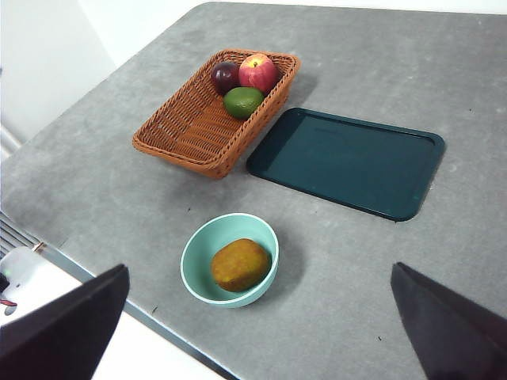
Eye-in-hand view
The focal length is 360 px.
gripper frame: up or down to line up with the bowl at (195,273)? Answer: To aim directly at the bowl at (195,273), the end effector must shift, in its own frame, down.
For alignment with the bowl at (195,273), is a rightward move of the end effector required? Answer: No
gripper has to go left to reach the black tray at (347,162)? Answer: No
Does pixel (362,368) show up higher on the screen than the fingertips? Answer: No.
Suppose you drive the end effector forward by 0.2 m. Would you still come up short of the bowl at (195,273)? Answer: Yes
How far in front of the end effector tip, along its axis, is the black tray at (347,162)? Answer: Looking down the gripper's axis, the fingertips are behind the black tray at (347,162) by 41 cm.
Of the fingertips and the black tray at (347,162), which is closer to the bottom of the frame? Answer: The fingertips are nearer the bottom of the frame than the black tray at (347,162).
